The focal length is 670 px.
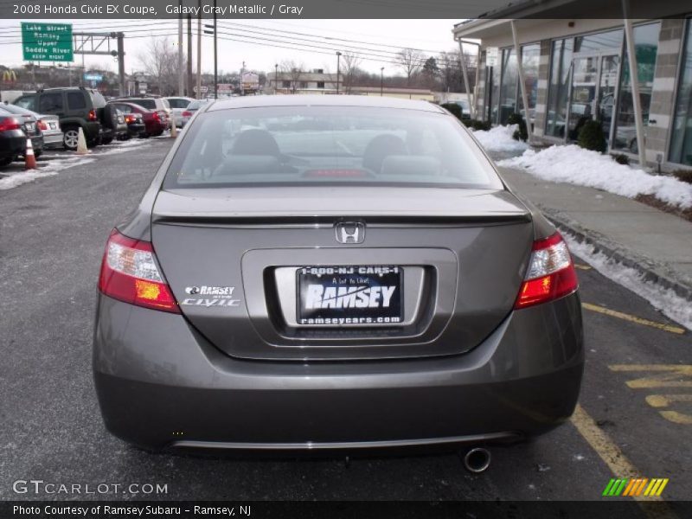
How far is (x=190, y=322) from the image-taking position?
2.32m

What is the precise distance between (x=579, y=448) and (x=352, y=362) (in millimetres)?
1473

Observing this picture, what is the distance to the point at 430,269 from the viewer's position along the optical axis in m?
2.35

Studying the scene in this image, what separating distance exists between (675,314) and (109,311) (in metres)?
4.47

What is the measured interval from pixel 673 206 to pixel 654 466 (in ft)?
23.2

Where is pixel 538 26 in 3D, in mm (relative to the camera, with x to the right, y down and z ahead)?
(5716, -6923, 19766)

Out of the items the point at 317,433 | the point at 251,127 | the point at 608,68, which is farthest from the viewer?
the point at 608,68

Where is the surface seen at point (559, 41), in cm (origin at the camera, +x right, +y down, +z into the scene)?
(601, -616, 1877)

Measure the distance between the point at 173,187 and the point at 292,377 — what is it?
1.10 m

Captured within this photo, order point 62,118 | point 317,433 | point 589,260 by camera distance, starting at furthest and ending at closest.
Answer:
1. point 62,118
2. point 589,260
3. point 317,433

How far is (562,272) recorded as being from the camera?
8.44ft

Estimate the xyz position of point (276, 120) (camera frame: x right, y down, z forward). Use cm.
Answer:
(-37, -73, 352)

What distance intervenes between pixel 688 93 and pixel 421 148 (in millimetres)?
10509

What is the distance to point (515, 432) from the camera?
2436 millimetres

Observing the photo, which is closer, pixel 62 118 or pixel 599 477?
pixel 599 477

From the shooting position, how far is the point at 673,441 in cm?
326

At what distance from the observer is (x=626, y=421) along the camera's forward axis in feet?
11.3

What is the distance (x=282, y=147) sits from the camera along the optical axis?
3422 millimetres

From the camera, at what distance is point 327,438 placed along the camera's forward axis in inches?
91.4

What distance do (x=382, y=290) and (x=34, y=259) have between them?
5514 millimetres

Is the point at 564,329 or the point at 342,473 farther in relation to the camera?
the point at 342,473

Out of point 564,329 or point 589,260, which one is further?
point 589,260

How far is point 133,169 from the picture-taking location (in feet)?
49.8
